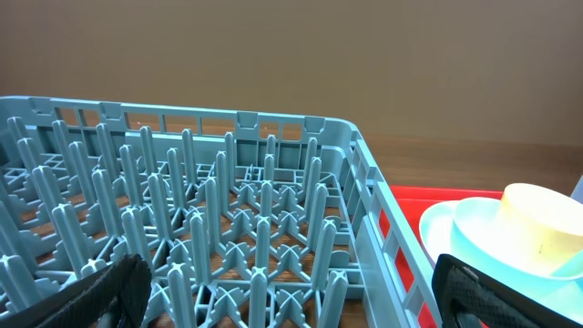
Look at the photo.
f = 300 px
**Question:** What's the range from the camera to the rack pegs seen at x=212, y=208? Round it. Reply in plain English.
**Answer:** 0.29 meters or so.

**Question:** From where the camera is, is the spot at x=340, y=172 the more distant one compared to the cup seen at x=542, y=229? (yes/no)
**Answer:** Yes

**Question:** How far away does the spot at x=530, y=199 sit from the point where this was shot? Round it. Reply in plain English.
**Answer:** Around 0.29 meters.

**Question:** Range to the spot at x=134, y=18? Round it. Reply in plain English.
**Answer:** Somewhere near 0.51 meters.

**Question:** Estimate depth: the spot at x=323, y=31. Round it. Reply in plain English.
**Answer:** 0.53 meters from the camera.

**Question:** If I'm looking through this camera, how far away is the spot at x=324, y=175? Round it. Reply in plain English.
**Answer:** It's roughly 0.44 meters from the lens.

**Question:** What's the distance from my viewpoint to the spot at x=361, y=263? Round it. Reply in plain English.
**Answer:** It's roughly 0.30 meters from the lens.

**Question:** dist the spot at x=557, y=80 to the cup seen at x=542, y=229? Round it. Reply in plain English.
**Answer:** That's roughly 0.52 meters.

